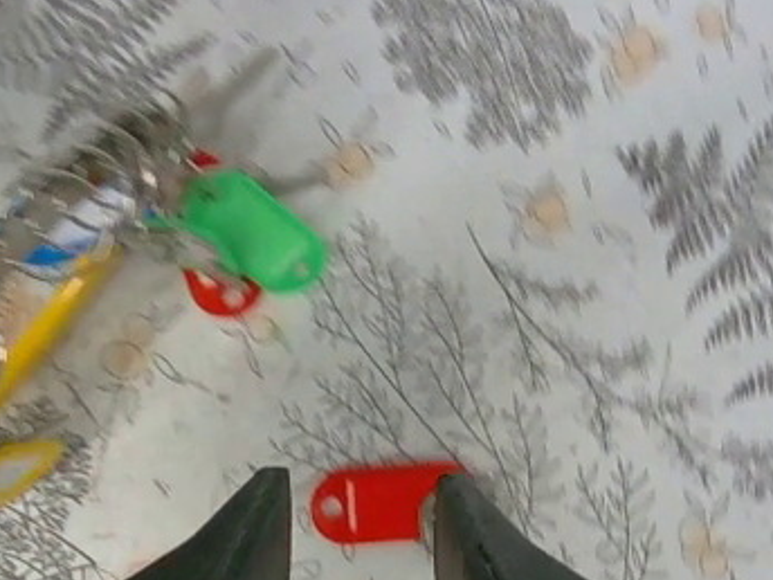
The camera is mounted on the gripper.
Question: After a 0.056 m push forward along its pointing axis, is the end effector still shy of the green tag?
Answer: yes

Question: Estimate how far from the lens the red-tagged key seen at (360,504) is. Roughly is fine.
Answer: 0.25 m

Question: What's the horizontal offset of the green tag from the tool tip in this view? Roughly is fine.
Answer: left by 0.03 m

